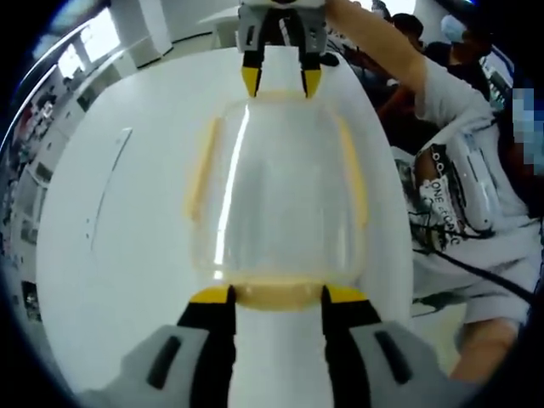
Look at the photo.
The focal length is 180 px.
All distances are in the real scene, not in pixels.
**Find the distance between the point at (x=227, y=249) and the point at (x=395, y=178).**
Looks like 28.9cm.

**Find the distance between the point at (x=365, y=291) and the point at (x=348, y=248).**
Looks like 6.5cm.

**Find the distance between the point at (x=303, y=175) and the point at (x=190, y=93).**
Looks like 34.7cm.

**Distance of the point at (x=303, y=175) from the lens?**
Somewhere near 24.5cm.

